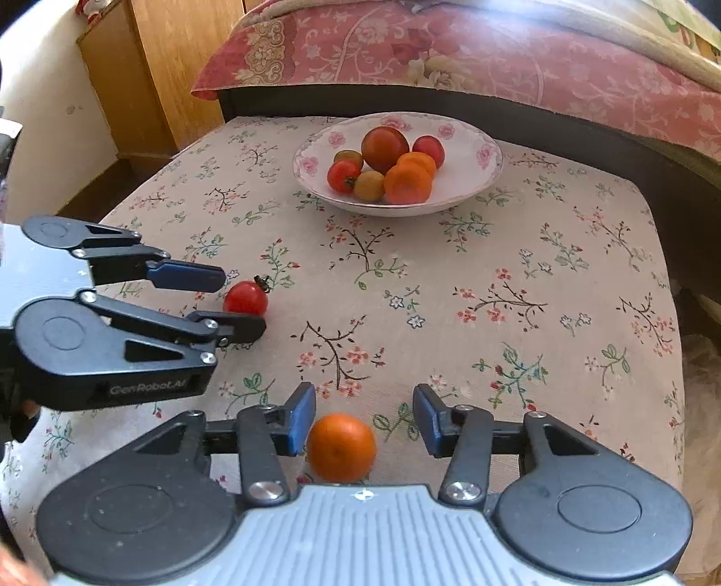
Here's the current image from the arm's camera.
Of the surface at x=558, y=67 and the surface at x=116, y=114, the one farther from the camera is the surface at x=116, y=114.
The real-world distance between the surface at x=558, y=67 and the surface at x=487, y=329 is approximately 289 millimetres.
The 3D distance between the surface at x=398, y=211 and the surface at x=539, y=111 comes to 223 millimetres.
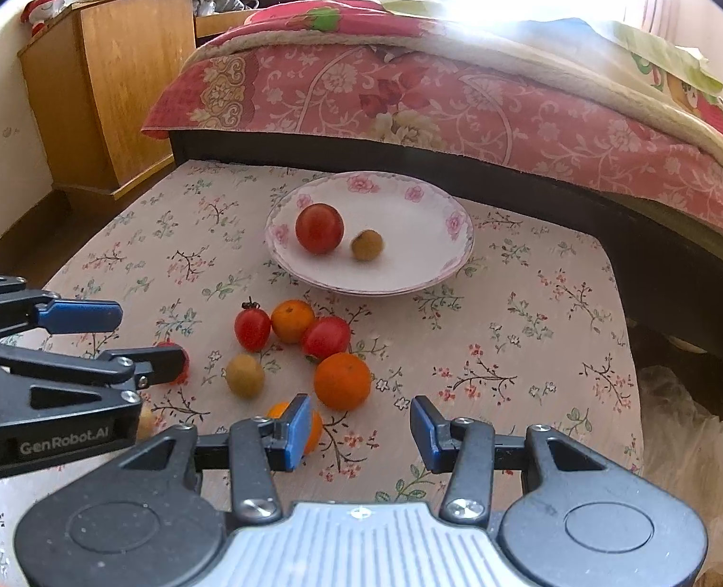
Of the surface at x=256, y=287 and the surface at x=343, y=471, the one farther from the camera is the surface at x=256, y=287.
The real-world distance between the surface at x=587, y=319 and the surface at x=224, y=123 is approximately 475 millimetres.
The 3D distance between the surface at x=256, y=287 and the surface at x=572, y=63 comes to 397 millimetres.
